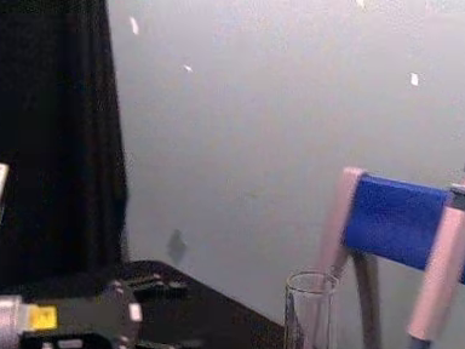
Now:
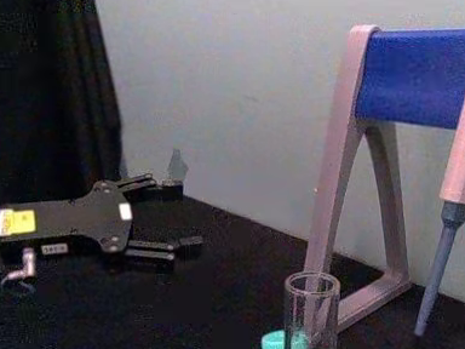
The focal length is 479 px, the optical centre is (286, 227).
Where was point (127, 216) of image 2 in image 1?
[137, 316]
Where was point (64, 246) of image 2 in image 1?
[79, 342]
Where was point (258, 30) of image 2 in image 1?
[263, 140]
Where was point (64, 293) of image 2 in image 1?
out of view
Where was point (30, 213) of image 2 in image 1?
[52, 310]
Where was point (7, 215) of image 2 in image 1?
[33, 311]
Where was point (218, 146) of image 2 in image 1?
[217, 232]
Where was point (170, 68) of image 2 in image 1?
[179, 157]
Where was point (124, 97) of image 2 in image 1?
[132, 174]
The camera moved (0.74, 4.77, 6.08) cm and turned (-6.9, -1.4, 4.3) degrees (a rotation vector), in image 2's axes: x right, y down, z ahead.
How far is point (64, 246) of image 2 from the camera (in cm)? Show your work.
Match in image 1: (79, 342)
Lens distortion: small
Corrected for the turn = (79, 342) rotated by (6.9, 1.4, -4.3) degrees = (104, 296)
Disparity in y = 296 - 246 = 50 px
Pixels from centre = 296 - 227 = 69 px
Depth = (focal length * move down - pixels from centre * move ahead) / disparity = (479 * 4.77 - 69 * 6.08) / 50 = (2284.83 - 419.52) / 50 = 1865.31 / 50 = 37.3 cm
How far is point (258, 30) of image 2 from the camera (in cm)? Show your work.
Match in image 1: (263, 140)
Lens distortion: small
Corrected for the turn = (263, 140) rotated by (6.9, 1.4, -4.3) degrees = (265, 81)
Disparity in y = 81 - 30 = 51 px
Pixels from centre = 81 - 227 = -146 px
Depth = (focal length * move down - pixels from centre * move ahead) / disparity = (479 * 4.77 - (-146) * 6.08) / 51 = (2284.83 - (-887.68)) / 51 = 3172.51 / 51 = 62.2 cm
